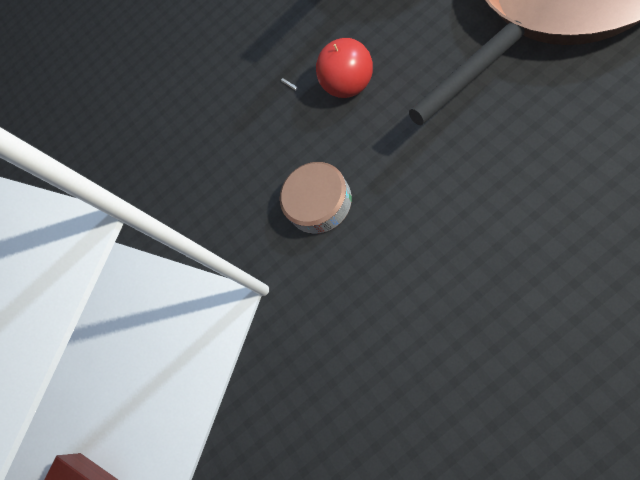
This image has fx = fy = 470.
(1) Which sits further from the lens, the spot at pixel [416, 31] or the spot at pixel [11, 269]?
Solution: The spot at pixel [416, 31]
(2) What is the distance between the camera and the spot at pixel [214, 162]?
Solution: 67.7 cm
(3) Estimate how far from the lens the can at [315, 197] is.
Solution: 56.5 cm
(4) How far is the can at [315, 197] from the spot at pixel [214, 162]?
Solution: 19.3 cm
